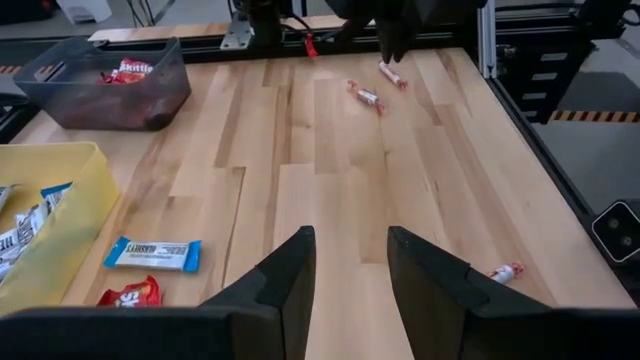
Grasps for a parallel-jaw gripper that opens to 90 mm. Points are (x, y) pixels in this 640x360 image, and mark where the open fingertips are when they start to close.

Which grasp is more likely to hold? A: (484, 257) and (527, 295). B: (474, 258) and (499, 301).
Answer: A

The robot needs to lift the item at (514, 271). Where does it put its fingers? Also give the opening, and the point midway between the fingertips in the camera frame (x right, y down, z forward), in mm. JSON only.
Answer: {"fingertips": [[489, 279], [528, 268]], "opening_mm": 40, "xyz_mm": [171, 84, 295]}

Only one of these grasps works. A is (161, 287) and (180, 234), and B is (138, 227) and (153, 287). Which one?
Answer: A

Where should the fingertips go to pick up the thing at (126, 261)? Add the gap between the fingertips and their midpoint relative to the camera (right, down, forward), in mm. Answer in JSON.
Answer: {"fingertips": [[144, 286], [169, 234]], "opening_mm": 58, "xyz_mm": [-167, 76, 324]}

